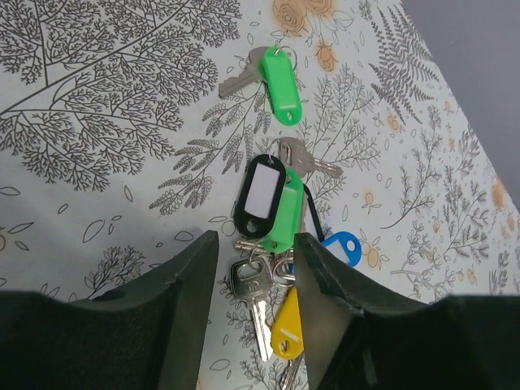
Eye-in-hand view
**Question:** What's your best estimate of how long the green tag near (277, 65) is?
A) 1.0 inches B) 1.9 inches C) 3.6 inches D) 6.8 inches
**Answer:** B) 1.9 inches

